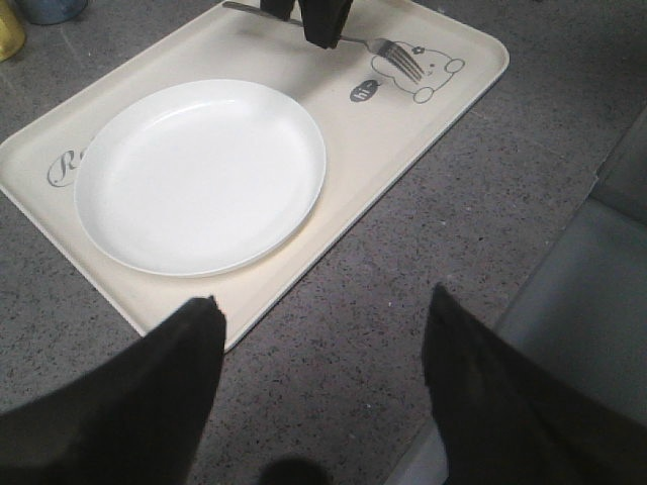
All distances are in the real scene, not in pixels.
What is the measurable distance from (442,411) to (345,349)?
202 millimetres

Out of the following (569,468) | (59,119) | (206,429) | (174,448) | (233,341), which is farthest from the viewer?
(59,119)

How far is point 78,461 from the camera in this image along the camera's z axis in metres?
0.063

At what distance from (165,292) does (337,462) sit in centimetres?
15.3

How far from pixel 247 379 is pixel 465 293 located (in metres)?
0.148

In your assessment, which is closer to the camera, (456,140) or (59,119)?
(456,140)

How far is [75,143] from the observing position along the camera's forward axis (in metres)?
0.411

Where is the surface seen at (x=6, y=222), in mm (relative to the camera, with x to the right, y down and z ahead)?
(-237, 2, 373)

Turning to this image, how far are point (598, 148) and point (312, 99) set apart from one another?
0.230 m

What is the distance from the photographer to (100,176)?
1.243ft

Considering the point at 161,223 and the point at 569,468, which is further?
the point at 161,223

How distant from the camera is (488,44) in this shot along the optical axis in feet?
1.457

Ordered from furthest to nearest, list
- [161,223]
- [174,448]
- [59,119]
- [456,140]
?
[59,119], [456,140], [161,223], [174,448]

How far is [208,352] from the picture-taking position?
4.24 inches

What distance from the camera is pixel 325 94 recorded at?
1.410 ft

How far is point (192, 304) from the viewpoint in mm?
107

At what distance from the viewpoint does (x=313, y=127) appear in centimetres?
38.5

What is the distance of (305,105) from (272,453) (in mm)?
271

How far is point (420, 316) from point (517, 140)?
0.171 metres

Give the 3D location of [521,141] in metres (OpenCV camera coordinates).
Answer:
(0.154, -0.061, 0.390)

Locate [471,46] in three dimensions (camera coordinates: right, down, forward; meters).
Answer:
(0.133, -0.157, 0.452)

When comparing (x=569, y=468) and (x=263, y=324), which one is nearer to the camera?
(x=569, y=468)

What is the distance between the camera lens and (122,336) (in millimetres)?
318
